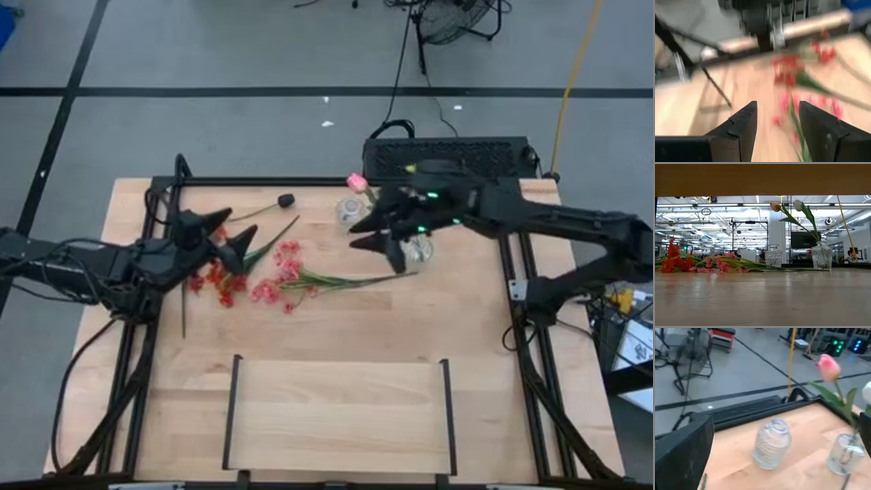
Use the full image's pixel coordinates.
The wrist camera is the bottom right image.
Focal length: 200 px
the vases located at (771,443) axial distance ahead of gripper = 24.1 centimeters
